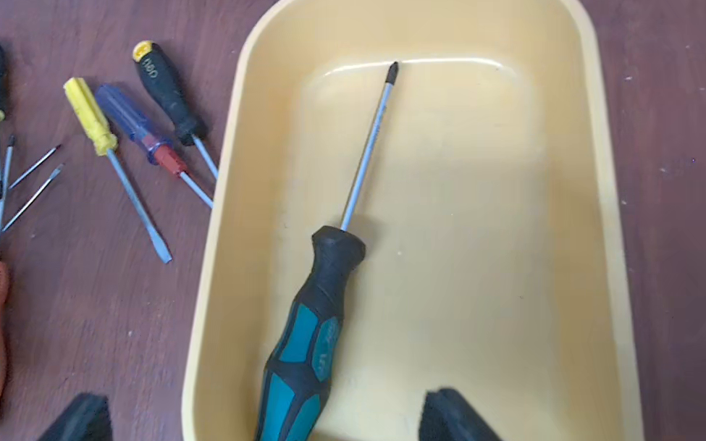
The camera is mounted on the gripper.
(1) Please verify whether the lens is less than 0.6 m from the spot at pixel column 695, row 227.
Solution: Yes
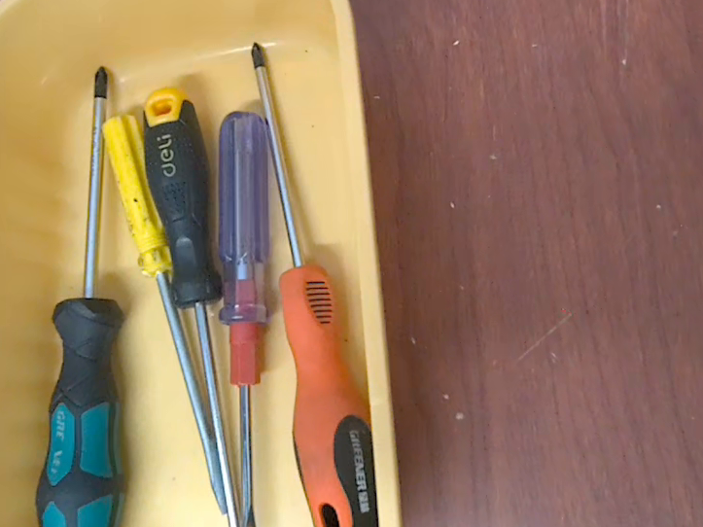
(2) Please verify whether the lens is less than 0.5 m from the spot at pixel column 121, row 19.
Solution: Yes
